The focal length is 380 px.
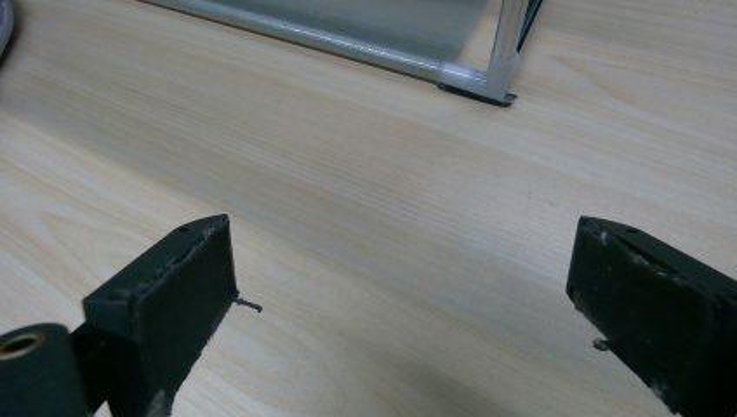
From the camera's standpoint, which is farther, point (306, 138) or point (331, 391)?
point (306, 138)

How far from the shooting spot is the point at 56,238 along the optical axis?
18.5cm

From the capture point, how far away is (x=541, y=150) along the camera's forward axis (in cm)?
18.0

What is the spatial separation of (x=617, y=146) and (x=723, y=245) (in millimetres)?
57

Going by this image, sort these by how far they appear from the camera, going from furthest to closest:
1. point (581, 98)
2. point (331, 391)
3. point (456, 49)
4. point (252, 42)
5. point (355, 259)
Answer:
point (252, 42) → point (456, 49) → point (581, 98) → point (355, 259) → point (331, 391)

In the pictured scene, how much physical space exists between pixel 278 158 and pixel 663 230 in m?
0.176

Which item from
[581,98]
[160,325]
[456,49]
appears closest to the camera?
[160,325]

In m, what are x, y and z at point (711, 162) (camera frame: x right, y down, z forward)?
(0.154, -0.020, 0.168)

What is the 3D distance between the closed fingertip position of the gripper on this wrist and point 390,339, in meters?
0.058

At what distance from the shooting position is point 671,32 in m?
0.204

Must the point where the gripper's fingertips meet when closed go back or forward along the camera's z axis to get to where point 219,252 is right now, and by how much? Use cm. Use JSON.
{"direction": "back", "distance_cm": 3.0}

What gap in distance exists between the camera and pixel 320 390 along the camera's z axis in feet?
0.469

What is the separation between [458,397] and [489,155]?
0.107m

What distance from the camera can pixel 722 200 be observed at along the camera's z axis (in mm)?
160

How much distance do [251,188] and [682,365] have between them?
0.555 feet

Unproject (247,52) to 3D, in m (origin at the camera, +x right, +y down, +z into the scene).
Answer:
(-0.073, -0.095, 0.230)

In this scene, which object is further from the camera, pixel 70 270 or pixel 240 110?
pixel 240 110

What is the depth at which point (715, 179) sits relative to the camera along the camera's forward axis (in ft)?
0.540

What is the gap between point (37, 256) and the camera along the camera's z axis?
0.181 m

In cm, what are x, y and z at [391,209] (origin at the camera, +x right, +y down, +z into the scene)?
(1.1, 0.1, 17.4)

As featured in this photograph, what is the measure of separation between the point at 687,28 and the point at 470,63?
0.119 m

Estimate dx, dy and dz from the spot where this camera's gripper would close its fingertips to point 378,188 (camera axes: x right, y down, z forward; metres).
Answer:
(-0.004, -0.016, 0.067)

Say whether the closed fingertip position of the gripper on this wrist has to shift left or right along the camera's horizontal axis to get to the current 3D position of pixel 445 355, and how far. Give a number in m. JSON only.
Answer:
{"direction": "right", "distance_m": 0.021}

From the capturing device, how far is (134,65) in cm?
23.6

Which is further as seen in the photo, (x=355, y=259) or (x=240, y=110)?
(x=240, y=110)

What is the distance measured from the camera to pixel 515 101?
7.63 inches

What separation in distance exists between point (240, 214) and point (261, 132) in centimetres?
4.8
